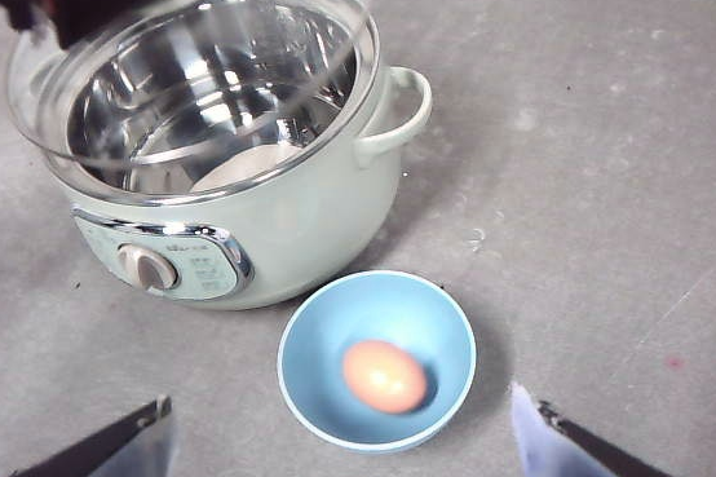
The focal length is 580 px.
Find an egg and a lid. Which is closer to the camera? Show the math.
Egg: at (383, 375), depth ≈ 36.5 cm
Lid: at (202, 91), depth ≈ 49.0 cm
Comparison: 36.5 < 49.0
Answer: egg
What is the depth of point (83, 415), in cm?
42.2
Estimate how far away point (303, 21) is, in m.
0.444
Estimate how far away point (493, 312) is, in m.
0.419
